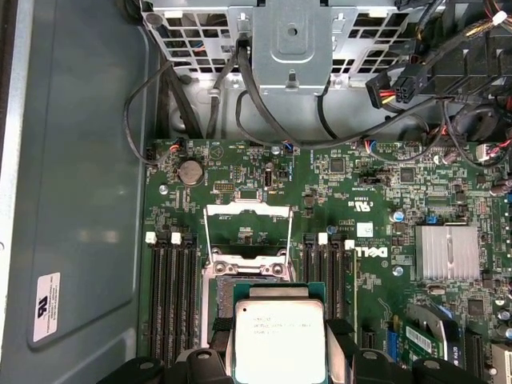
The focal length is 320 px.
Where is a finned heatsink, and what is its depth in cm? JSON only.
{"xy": [447, 252], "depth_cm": 24.5}
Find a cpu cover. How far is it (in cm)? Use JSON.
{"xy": [246, 206], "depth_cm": 26.3}
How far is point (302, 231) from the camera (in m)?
0.261
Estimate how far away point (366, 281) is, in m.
0.256
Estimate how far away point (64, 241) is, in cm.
16.6
